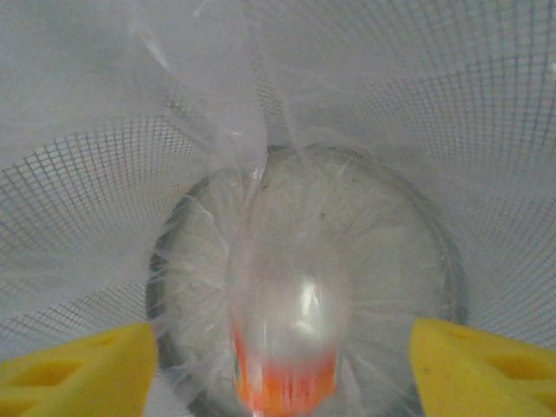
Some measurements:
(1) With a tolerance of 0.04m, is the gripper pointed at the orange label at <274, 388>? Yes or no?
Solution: no
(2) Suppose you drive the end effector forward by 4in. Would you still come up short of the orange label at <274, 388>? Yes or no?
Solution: no
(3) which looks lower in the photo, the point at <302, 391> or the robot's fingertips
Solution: the point at <302, 391>
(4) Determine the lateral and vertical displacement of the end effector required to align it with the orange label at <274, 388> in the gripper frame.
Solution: left: 0.003m, then down: 0.103m
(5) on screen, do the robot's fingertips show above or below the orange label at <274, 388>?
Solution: above
